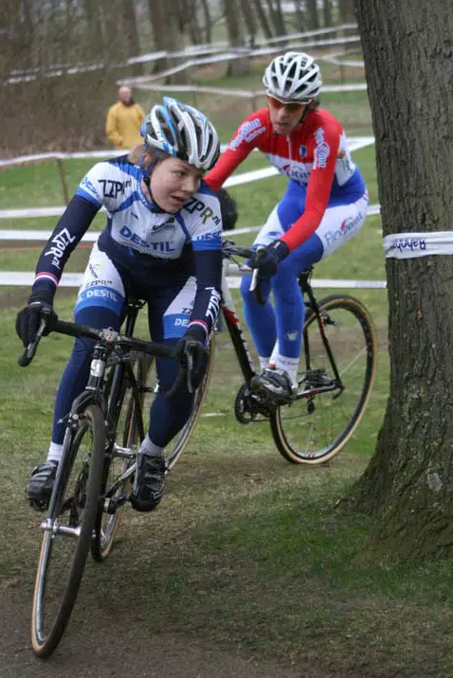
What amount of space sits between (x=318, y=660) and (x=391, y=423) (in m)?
1.23

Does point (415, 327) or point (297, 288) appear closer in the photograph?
point (415, 327)

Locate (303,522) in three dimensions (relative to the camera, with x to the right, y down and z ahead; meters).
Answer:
(0.36, 0.84, 5.45)

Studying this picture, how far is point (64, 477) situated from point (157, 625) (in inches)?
27.2

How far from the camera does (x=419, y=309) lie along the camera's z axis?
4874 mm

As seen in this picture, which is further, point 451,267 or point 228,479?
point 228,479

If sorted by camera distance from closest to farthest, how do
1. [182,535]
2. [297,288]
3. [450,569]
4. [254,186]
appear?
[450,569] < [182,535] < [297,288] < [254,186]

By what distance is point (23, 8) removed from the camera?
2735cm

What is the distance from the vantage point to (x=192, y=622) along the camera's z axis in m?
4.60

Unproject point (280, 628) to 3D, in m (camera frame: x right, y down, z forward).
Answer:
(0.20, 1.10, 4.48)

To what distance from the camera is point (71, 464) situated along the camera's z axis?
4.53 m

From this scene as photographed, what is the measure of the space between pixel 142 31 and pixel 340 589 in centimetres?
3471

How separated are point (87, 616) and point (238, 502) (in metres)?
1.52

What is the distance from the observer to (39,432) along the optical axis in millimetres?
7542

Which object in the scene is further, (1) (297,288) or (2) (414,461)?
(1) (297,288)

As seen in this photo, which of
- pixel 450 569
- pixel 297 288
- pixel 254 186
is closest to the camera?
pixel 450 569

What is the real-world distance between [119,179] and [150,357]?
1.12 m

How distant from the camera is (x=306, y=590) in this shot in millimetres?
4772

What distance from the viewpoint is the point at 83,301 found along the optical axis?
16.9 ft

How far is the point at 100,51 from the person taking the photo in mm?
28498

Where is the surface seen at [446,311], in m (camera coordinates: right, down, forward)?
(0.89, -0.11, 4.79)

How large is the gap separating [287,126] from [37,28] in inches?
882

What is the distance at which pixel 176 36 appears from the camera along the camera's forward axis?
37.8m
